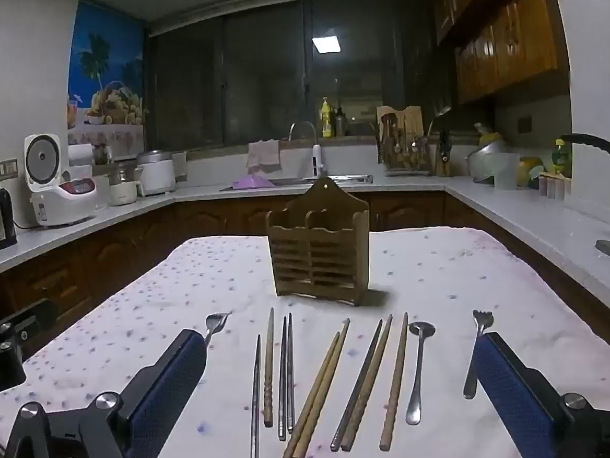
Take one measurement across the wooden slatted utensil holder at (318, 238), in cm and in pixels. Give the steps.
True size ≈ 18.8 cm
Edge pixels: (316, 297), (318, 179)
Size in pixels = √((318 - 316)² + (297 - 179)²) = 118 px
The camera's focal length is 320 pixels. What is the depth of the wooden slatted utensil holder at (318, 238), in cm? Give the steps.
Depth = focal length · true size / size in pixels = 320 · 18.8 / 118 = 51.0 cm
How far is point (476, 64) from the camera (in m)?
1.452
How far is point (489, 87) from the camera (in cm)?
133.4
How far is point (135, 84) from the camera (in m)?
1.941
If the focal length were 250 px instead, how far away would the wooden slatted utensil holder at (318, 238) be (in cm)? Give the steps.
Depth = focal length · true size / size in pixels = 250 · 18.8 / 118 = 39.8 cm
